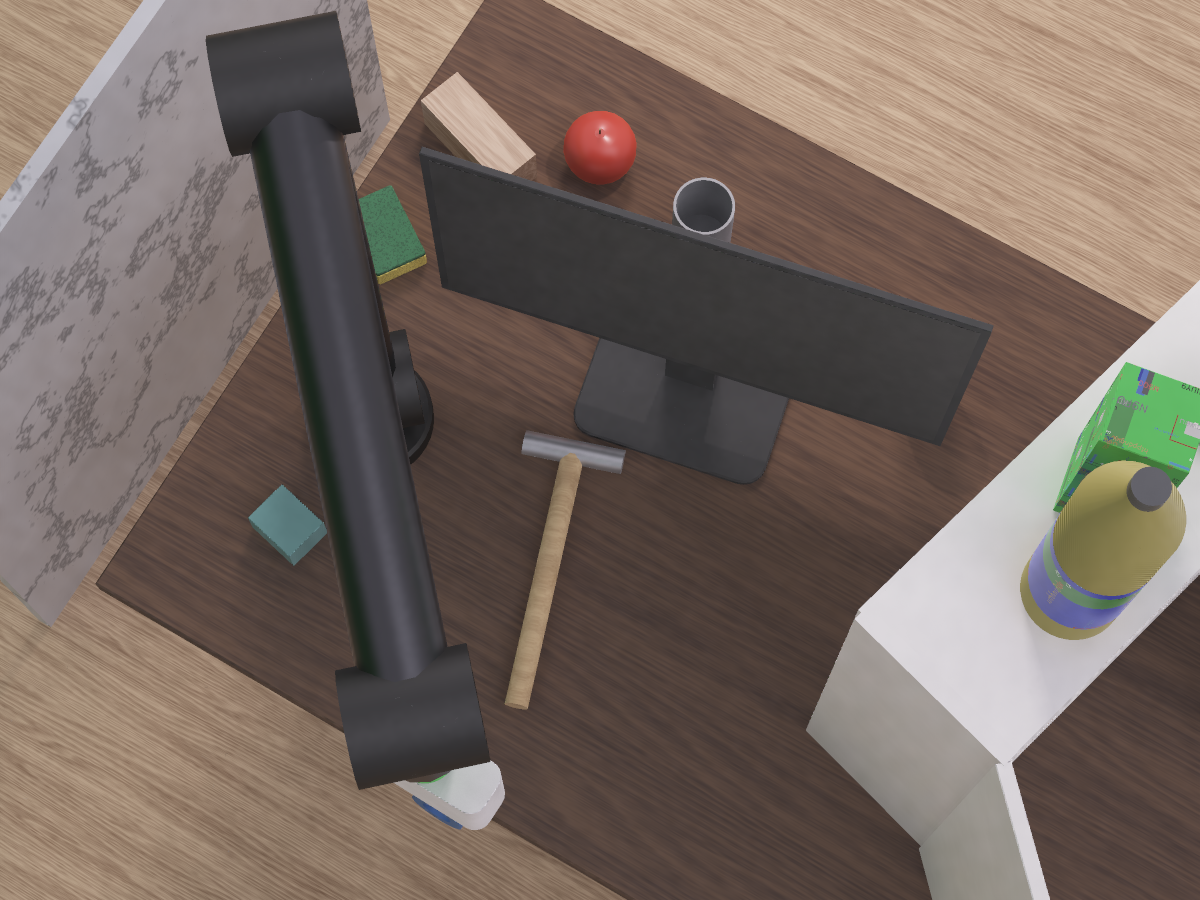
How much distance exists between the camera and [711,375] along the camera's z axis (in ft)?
8.46

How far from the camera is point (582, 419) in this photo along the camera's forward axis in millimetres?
2613

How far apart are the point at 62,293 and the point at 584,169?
1.968 ft

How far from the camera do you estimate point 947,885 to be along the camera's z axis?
7.730ft

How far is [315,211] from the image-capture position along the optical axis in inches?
77.15

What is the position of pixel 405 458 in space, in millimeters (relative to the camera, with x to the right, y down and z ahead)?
(-161, 7, 1978)

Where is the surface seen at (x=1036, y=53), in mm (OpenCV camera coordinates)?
(633, -575, 3463)

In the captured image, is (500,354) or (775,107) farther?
(775,107)

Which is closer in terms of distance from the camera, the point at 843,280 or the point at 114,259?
the point at 843,280

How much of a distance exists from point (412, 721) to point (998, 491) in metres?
0.55

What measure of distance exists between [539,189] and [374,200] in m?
0.48

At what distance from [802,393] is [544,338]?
1.041ft

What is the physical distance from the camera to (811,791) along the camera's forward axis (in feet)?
8.20

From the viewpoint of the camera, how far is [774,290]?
226.6 cm

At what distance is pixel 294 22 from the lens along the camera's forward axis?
1.98 meters

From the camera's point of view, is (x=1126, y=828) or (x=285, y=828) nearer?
(x=1126, y=828)

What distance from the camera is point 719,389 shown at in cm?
262.3
